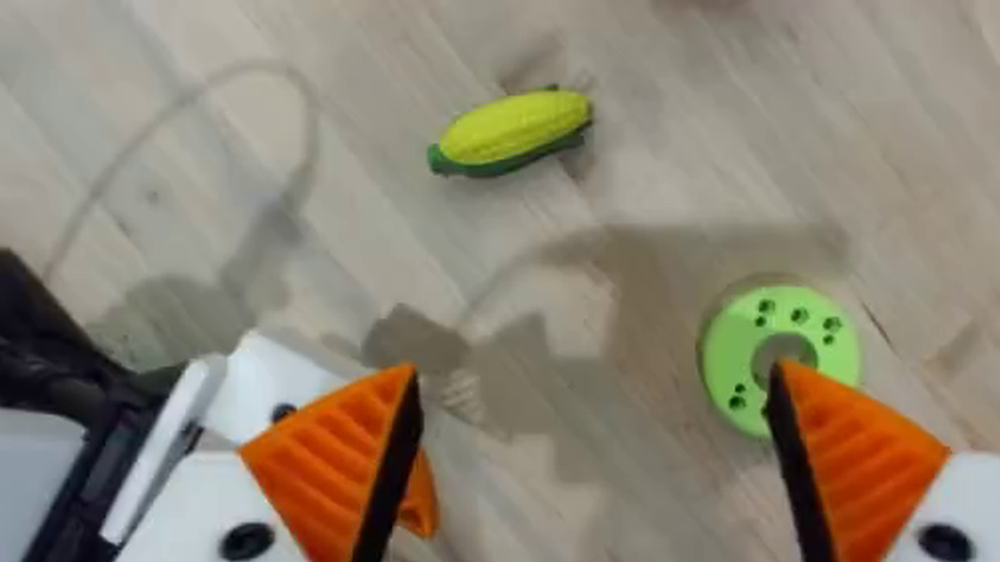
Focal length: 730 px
What length does the vegetable @ 510,132 have in centimeters? Tell me briefly. -> It measures roughly 9.5cm.
How wide is the vegetable @ 510,132, for grasping purposes in centimeters? Tell me briefly. -> About 3.9cm, judging by the image.
Say the depth of the vegetable @ 510,132. (in centimeters) Tell me briefly. -> Depth: 38.8cm.
